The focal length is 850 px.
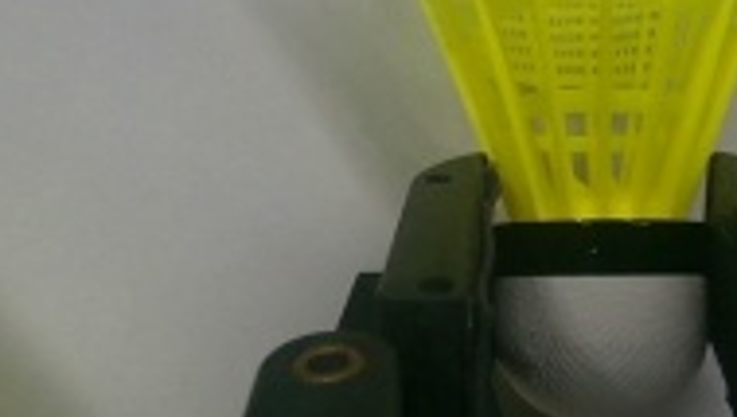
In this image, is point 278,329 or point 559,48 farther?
point 278,329

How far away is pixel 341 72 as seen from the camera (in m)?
0.129

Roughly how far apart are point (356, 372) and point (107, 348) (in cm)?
5.9

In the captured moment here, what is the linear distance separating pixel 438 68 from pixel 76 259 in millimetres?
56

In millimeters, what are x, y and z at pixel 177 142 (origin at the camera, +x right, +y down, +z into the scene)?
(-26, -10, 126)

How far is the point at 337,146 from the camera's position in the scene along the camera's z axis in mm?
125

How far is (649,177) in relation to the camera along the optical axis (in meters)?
0.078

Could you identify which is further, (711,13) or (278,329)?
(278,329)

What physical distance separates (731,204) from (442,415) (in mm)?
35

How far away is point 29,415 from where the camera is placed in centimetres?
11.4

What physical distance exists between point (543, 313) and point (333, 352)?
0.073 feet

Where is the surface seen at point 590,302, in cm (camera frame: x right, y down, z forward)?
(2.1, 0.9, 7.8)

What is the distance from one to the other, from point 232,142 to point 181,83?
12 millimetres

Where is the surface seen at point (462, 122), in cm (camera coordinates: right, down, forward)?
(1.4, -1.3, 12.6)

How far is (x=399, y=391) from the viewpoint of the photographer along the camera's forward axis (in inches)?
2.55

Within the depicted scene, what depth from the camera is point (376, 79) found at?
0.422 ft

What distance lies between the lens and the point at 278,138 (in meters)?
0.126

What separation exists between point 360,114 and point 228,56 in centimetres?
2.2

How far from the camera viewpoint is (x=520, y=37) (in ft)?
0.260

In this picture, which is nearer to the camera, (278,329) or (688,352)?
(688,352)

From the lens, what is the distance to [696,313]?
7.9cm
